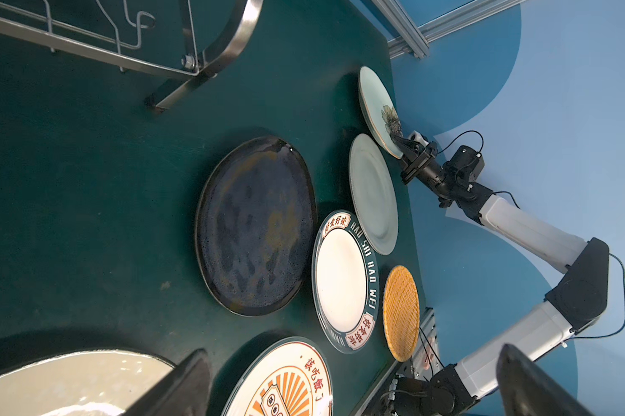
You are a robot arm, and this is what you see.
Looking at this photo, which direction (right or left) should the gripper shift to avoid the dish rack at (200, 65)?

right

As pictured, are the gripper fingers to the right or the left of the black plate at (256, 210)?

right

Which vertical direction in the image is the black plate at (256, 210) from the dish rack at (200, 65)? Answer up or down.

down

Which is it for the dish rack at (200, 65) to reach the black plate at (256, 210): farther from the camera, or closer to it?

farther

